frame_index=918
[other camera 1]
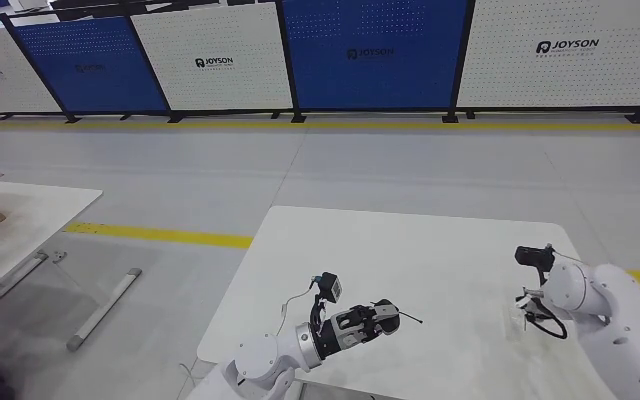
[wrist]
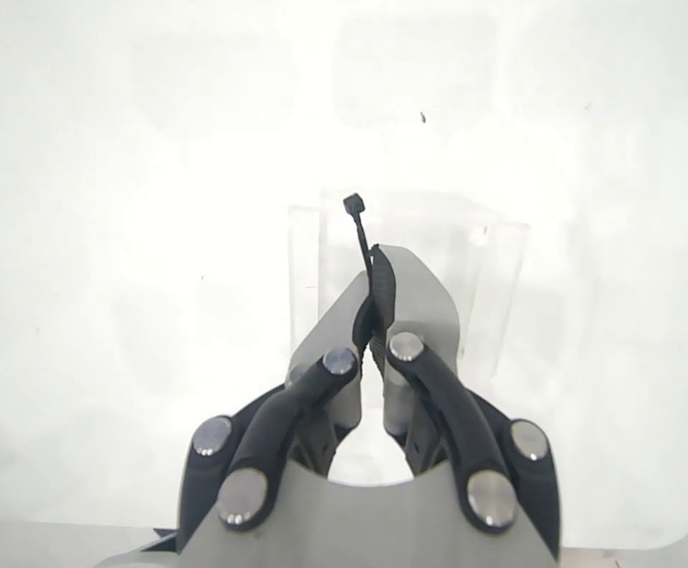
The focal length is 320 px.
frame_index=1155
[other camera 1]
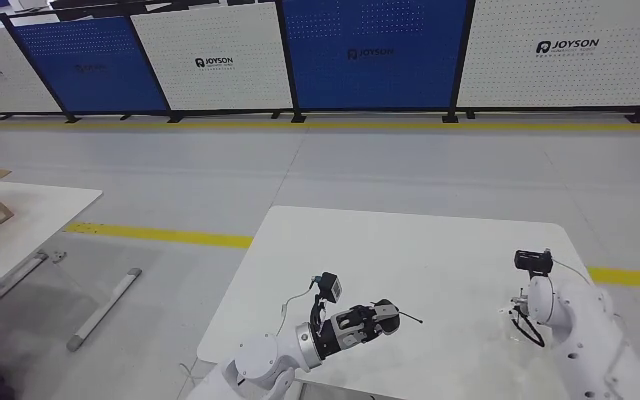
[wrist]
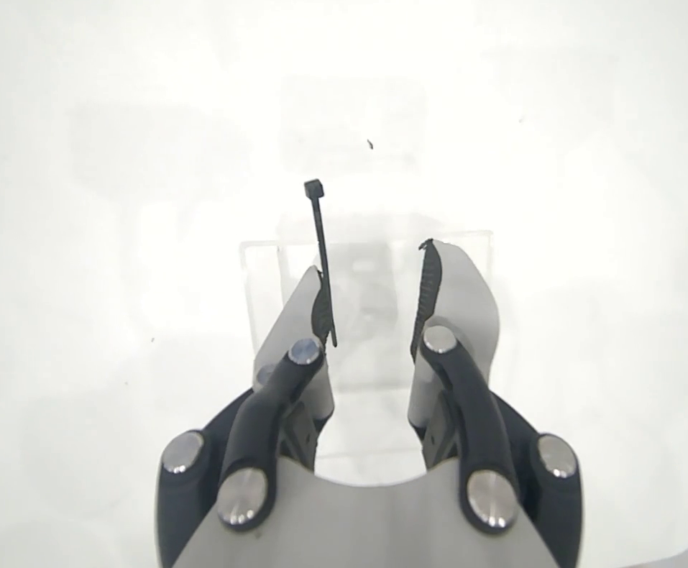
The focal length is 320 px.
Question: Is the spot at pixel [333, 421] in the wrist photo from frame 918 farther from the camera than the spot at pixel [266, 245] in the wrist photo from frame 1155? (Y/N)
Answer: N

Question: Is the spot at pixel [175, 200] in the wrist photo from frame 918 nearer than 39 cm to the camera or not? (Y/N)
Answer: Y

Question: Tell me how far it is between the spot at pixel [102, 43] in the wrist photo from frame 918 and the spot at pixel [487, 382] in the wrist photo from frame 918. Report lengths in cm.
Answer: 25.4 cm

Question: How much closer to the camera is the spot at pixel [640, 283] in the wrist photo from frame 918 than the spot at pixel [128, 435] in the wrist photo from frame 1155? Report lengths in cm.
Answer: 5.4 cm

